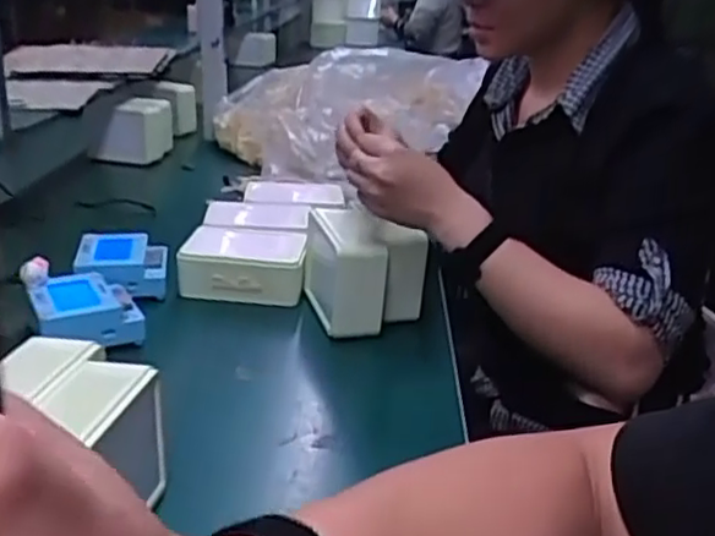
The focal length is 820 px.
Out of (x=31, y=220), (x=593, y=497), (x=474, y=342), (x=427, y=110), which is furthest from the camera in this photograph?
(x=427, y=110)

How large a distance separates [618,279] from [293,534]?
54.0 centimetres

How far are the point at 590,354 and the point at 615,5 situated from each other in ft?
1.18

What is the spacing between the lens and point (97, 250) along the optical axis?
912mm

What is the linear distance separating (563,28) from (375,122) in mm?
217

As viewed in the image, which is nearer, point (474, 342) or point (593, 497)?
point (593, 497)

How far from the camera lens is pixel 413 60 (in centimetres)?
150.2

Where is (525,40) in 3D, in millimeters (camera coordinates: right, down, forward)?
(167, -226, 818)

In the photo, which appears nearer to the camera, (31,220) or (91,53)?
(31,220)

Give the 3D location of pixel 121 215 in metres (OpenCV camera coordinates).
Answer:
(-0.356, -0.079, 1.234)

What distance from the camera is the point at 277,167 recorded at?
55.03 inches

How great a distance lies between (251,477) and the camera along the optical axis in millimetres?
648

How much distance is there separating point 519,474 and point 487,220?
428 millimetres

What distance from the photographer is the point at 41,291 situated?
799 millimetres

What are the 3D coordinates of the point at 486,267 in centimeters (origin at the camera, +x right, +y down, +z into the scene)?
(11.8, -0.1, 75.2)

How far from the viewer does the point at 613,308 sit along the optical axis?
0.72 m

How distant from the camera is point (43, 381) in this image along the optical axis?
556mm

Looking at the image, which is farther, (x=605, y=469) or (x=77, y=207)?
(x=77, y=207)

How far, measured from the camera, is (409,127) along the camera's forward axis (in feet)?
4.35

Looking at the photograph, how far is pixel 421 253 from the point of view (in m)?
0.84

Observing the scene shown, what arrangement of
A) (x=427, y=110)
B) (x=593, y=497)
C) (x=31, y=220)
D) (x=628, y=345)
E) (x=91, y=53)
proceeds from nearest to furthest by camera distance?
(x=593, y=497) → (x=628, y=345) → (x=31, y=220) → (x=427, y=110) → (x=91, y=53)

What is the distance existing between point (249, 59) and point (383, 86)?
116.1cm

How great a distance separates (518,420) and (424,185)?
0.34 m
